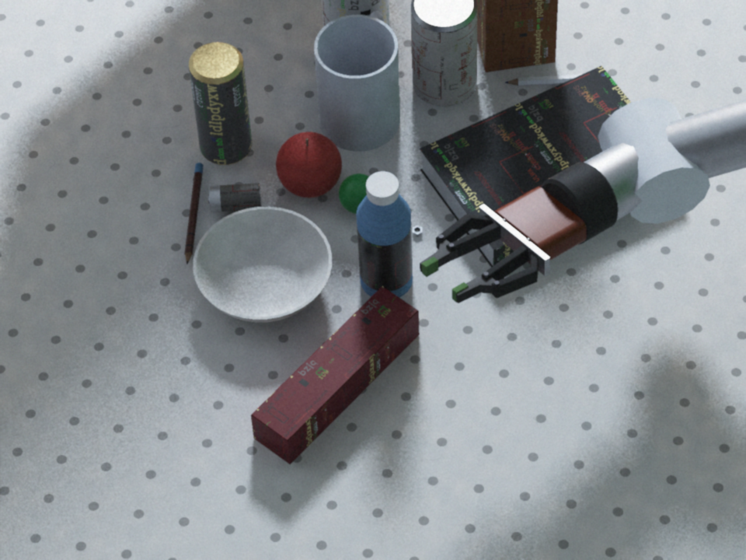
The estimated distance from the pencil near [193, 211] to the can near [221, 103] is 0.4 feet.
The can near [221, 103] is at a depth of 8.2 feet.
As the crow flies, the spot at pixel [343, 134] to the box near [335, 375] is 1.0 feet.
